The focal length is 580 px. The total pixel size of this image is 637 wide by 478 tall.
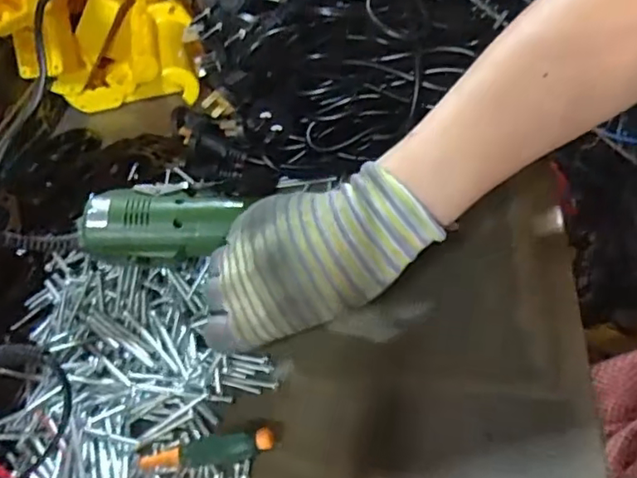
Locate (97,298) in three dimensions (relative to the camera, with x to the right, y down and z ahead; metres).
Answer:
(-0.146, 0.039, 0.387)

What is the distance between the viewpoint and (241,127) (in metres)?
0.432

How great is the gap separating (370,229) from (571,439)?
0.498 feet

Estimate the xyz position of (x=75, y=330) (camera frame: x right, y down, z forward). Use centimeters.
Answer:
(-15.6, 5.9, 37.8)

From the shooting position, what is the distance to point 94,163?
50.0 cm

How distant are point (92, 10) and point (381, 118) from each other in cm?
27.7

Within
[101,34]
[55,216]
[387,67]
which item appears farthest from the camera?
[101,34]

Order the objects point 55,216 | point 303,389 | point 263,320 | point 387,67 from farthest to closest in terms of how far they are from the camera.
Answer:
point 55,216, point 387,67, point 303,389, point 263,320

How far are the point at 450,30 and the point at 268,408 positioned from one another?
11.25 inches

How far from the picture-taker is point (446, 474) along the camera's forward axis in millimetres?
305

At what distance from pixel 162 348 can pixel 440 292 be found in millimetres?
179

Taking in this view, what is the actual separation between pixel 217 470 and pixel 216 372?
0.190 ft

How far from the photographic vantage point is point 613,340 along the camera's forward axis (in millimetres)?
1013

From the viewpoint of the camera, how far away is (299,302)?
0.315 m

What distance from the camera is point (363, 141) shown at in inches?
16.99

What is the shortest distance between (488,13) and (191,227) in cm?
25.3

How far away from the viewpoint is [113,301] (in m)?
0.385

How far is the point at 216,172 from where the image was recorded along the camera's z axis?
1.498 feet

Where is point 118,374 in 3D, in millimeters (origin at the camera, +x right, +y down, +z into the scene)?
(-122, 83, 358)

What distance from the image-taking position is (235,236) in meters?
0.337

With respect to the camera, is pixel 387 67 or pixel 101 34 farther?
pixel 101 34

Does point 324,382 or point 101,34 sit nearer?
point 324,382
